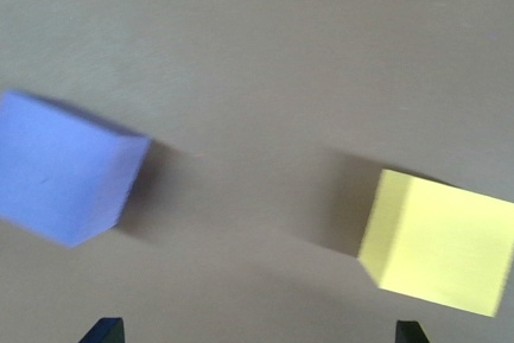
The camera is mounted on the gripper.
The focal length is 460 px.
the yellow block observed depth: 9in
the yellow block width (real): 3in
